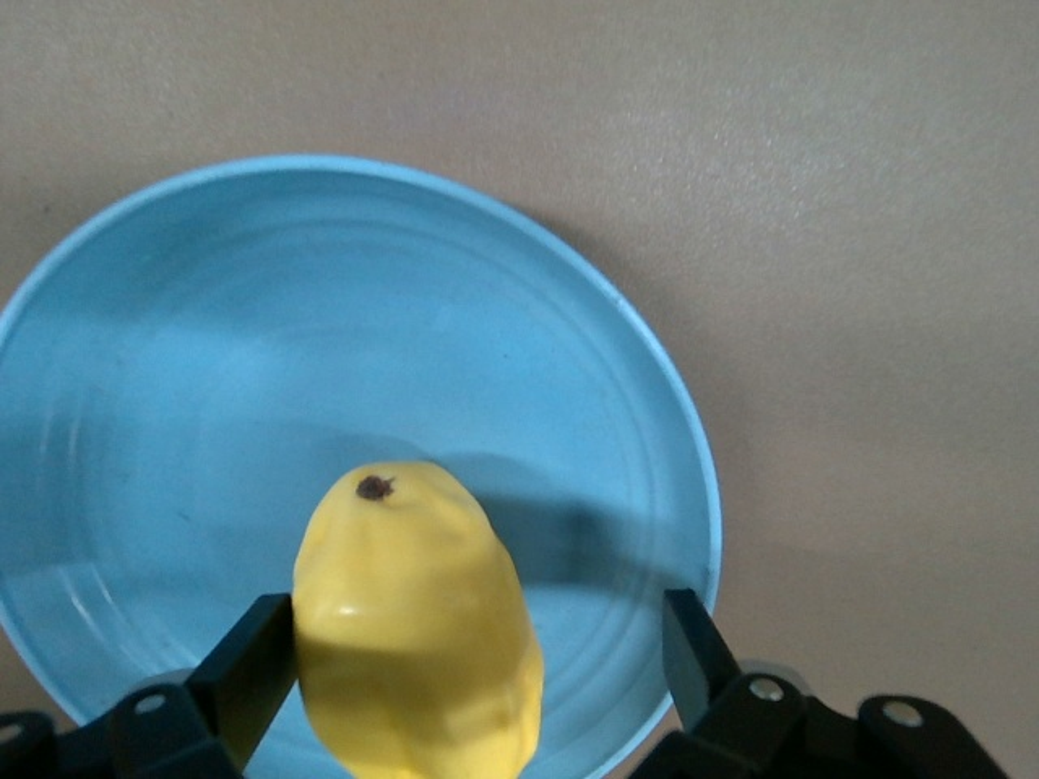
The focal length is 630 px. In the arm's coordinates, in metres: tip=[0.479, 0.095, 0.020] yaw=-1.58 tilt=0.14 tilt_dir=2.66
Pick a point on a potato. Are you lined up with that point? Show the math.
Potato: at (414, 624)
Where the gripper would land: (482, 620)
Gap right in the picture ≈ -0.010 m
Gap up in the picture ≈ 0.019 m
Picture right, in the arm's axes = (cos(yaw), sin(yaw)) = (cos(-1.58), sin(-1.58)) = (-0.009, -1.000)
Picture up, in the arm's axes = (-sin(yaw), cos(yaw)) = (1.000, -0.009)
Move = gap right * picture right + gap up * picture up = -0.010 * (-0.009, -1.000) + 0.019 * (1.000, -0.009) = (0.019, 0.010) m
Target = tip + move = (0.479, 0.095) + (0.019, 0.010) = (0.498, 0.105) m
Length of the move = sqrt(0.019^2 + 0.010^2) = 0.021 m
Lined up (within 0.02 m)? 0.021 >= 0.02, so no
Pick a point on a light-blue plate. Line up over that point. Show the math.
Light-blue plate: at (327, 325)
Where the gripper would land: (482, 620)
Gap right in the picture ≈ -0.043 m
Gap up in the picture ≈ 0.075 m
Picture right, in the arm's axes = (cos(yaw), sin(yaw)) = (cos(-1.58), sin(-1.58)) = (-0.009, -1.000)
Picture up, in the arm's axes = (-sin(yaw), cos(yaw)) = (1.000, -0.009)
Move = gap right * picture right + gap up * picture up = -0.043 * (-0.009, -1.000) + 0.075 * (1.000, -0.009) = (0.075, 0.042) m
Target = tip + move = (0.479, 0.095) + (0.075, 0.042) = (0.554, 0.137) m
Length of the move = sqrt(0.075^2 + 0.042^2) = 0.086 m
Lined up already (within 0.02 m)? 0.086 >= 0.02, so no
